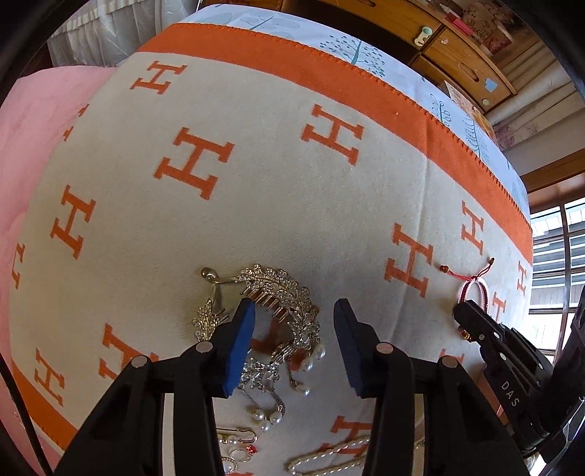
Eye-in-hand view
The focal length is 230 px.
From where the picture was taken, the spot at pixel (x=343, y=193) is about 15.0 centimetres away.
The nearer to the camera, of the spot at pixel (x=184, y=298) and the spot at pixel (x=259, y=65), is the spot at pixel (x=184, y=298).
Measured from the camera, the spot at pixel (x=357, y=186) is 15.3 centimetres away.
Comparing the spot at pixel (x=182, y=177) with the spot at pixel (x=444, y=172), the object at greater depth is the spot at pixel (x=444, y=172).
